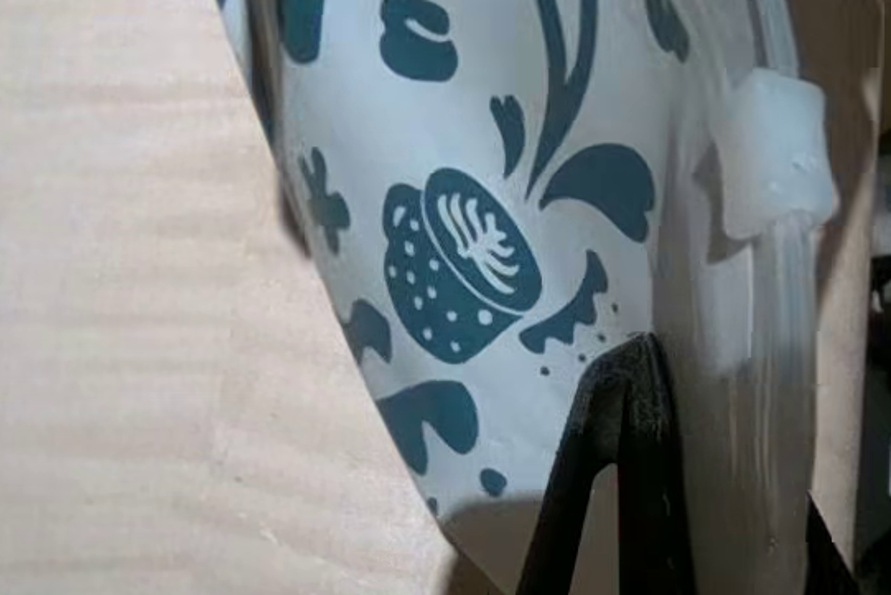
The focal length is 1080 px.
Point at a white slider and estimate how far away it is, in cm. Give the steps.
Pixel: (774, 152)
Endpoints: (768, 70), (781, 223)
Span in pixels = sqrt((781 - 768)^2 + (223 - 70)^2) = 154 px
Actual span ≈ 1.2 cm
Distance from the camera = focal length * actual span / span in pixels = 1080 * 1.2 / 154 = 8.4 cm
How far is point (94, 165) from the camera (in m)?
0.212
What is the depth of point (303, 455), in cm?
20.5
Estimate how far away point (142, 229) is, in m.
0.211
